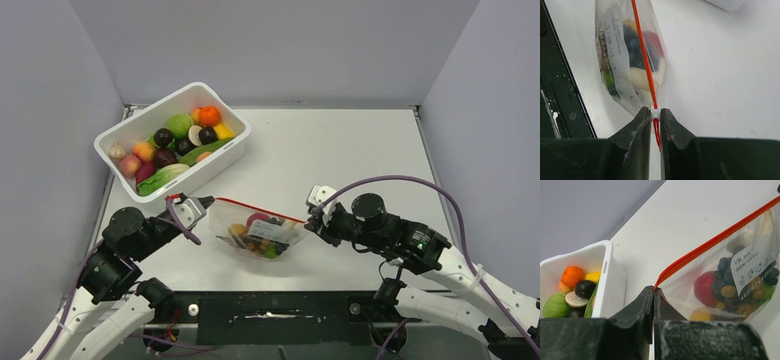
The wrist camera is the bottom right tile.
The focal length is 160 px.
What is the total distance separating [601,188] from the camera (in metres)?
0.669

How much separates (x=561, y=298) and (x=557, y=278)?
0.370 feet

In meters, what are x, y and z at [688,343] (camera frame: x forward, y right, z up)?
(0.030, 0.005, -0.014)

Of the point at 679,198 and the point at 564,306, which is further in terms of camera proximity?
the point at 679,198

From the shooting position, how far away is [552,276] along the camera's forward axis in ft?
1.883

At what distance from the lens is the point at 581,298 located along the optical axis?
1.687 ft

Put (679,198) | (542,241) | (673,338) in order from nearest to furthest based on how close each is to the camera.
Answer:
(673,338), (542,241), (679,198)

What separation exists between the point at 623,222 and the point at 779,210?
65.4cm

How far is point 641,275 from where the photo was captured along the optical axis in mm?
550

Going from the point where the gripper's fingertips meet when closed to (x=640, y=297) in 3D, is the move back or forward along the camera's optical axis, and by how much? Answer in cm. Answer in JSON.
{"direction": "back", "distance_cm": 3.9}

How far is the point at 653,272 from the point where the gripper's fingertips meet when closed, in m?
0.389

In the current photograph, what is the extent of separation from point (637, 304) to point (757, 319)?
362mm

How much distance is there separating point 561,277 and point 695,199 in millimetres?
580

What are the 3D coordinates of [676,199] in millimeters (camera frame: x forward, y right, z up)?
(711, 74, 310)

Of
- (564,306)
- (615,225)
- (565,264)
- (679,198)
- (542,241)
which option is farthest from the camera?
(615,225)

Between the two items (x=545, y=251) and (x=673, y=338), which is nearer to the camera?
(x=673, y=338)

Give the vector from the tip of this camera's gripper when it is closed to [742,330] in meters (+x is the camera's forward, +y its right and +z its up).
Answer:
(-0.118, 0.022, 0.006)

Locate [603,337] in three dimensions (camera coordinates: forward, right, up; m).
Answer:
(0.034, -0.012, -0.014)

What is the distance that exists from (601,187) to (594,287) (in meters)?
0.421

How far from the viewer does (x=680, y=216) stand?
64.3cm

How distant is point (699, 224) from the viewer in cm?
58.1

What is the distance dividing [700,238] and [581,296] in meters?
0.428

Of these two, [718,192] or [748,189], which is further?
[718,192]

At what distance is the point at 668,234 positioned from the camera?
60.9 centimetres

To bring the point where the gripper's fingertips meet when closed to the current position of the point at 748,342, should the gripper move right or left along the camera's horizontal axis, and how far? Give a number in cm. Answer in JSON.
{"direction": "right", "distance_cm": 2.2}

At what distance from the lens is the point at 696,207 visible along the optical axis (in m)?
0.635

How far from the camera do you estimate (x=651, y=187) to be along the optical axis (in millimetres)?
830
